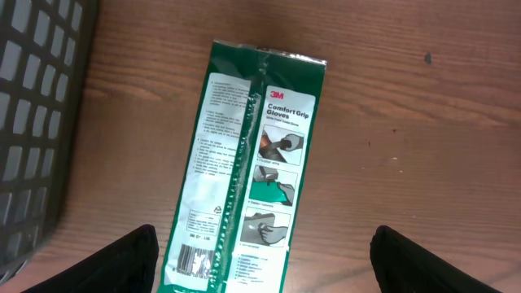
### Along the approach vector, what's the offset from the TCP to the grey basket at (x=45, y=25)? In inches, please.
7

### Which side would I find the grey basket on relative to my fingers, left or right?
left

### Distance of the packet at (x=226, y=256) from the lens? In inches, please.
12

### Lining up with the packet — what's the left/right and up/down move for the gripper? In inches, please. Positive means right and down.
-2, 7

